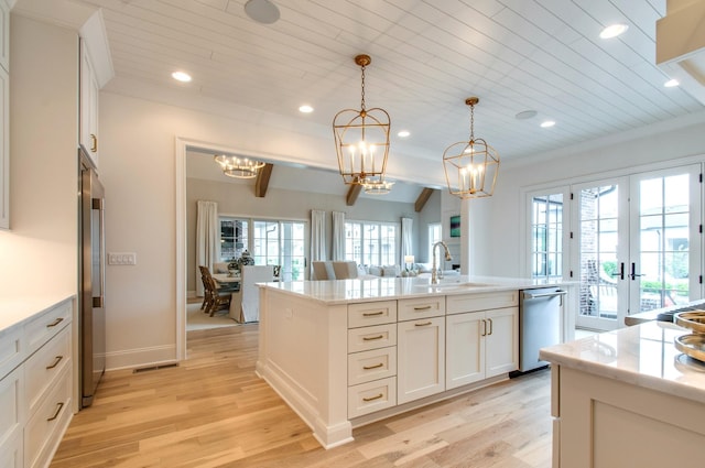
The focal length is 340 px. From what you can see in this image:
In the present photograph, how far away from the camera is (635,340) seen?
1100 millimetres

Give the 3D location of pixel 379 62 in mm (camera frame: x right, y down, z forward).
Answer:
(234, -1491, 2955)

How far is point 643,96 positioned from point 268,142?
4129 mm

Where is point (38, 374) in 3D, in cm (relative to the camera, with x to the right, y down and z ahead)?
(-160, 72, 173)

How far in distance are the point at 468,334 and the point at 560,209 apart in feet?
12.5

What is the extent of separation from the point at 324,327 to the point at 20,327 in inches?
57.0

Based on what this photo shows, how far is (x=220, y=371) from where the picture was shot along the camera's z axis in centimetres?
327

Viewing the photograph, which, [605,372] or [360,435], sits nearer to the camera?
[605,372]

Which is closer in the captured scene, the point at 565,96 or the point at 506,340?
the point at 506,340

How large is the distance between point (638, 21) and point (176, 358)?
4809 millimetres

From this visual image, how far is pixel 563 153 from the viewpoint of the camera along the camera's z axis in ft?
17.5

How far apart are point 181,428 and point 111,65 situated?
3.05m

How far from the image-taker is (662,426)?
0.81 m

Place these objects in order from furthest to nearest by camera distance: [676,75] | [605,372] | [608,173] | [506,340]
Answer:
[608,173], [506,340], [676,75], [605,372]

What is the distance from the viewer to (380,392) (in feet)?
7.47

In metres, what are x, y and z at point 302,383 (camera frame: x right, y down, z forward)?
(-0.36, 1.07, 2.43)

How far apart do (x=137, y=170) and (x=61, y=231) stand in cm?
124

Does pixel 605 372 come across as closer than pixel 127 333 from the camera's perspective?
Yes

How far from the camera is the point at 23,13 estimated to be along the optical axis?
2.25 m

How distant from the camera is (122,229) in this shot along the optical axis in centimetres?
334

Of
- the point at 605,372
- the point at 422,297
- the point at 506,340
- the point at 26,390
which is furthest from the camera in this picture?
the point at 506,340

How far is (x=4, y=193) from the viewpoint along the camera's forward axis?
2117 millimetres

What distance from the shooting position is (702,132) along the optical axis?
4.04m
